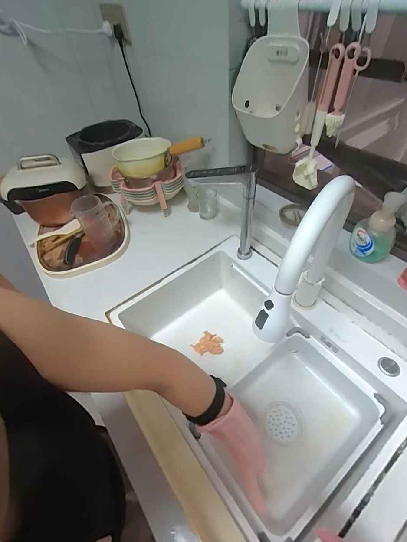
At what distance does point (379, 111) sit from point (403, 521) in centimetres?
133.1

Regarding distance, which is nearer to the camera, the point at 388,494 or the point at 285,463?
the point at 388,494

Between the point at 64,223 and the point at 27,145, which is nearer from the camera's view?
the point at 64,223

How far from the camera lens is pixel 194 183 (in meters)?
0.622

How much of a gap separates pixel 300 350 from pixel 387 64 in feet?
1.998

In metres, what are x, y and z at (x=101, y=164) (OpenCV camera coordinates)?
(-0.363, -0.378, 0.908)

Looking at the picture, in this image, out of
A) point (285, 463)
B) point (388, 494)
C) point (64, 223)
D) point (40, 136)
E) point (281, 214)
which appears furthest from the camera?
point (40, 136)

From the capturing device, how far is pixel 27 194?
2.447ft

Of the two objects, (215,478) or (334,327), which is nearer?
(215,478)

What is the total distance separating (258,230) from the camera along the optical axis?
0.769 metres

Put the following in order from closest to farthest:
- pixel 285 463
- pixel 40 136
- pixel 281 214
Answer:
pixel 285 463 → pixel 281 214 → pixel 40 136

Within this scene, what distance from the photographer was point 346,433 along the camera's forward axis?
1.852 feet

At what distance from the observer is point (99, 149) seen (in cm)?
88.8

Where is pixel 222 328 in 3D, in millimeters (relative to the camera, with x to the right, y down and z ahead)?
(68, 208, 916)

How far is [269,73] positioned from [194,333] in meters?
0.789

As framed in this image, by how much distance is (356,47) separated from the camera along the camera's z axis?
1.330ft

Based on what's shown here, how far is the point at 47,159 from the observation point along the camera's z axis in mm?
815

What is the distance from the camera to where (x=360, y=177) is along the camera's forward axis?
56.8cm

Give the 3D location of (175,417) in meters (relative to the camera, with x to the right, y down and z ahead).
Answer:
(-0.055, 0.289, 0.502)

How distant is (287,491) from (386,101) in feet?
4.559

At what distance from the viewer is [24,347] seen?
0.196 metres

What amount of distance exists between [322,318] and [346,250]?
171 mm

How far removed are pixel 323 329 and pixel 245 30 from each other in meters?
0.680
